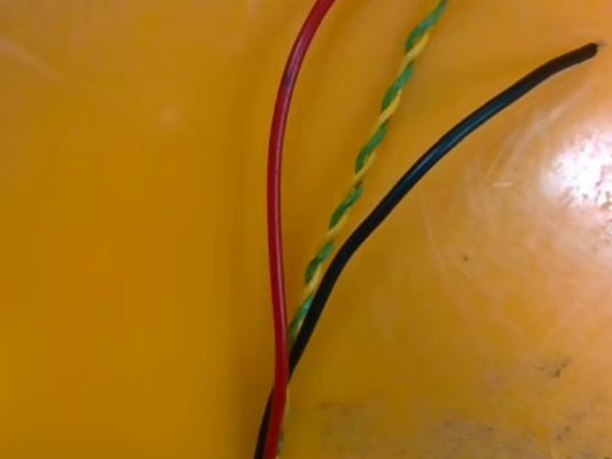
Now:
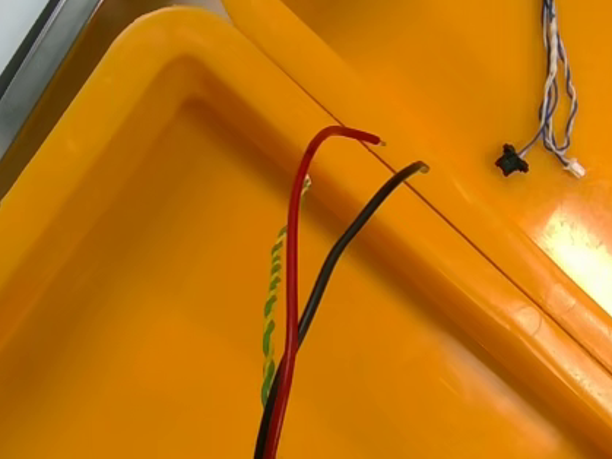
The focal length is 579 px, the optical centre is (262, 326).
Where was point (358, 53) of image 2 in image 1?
out of view
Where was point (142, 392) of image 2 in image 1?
[228, 80]
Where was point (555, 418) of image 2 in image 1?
out of view
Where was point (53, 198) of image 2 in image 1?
out of view
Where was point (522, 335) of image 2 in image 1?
out of view
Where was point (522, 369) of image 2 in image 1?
out of view
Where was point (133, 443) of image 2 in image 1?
[224, 284]
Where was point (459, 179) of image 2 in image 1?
out of view
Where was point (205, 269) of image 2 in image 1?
out of view
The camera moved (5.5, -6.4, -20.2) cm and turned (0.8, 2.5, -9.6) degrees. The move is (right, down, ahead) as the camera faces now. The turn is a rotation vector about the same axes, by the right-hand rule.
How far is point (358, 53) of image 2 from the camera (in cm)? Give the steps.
Match in image 1: out of view, so can't triangulate
Depth ~ 24.5 cm
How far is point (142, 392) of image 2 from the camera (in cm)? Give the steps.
Match in image 1: (228, 80)
Lens distortion: small
Corrected for the turn = (228, 80) rotated by (-0.8, -2.5, 9.6) degrees = (244, 85)
Shift in y = 85 - 392 = -307 px
Pixels from centre = 85 - 326 = -241 px
Depth = (focal length * move down - pixels from centre * move ahead) / shift = (579 * (-6.4) - (-241) * (-20.2)) / (-307) = (-3705.6 - 4868.2) / (-307) = -8573.8 / (-307) = 27.9 cm
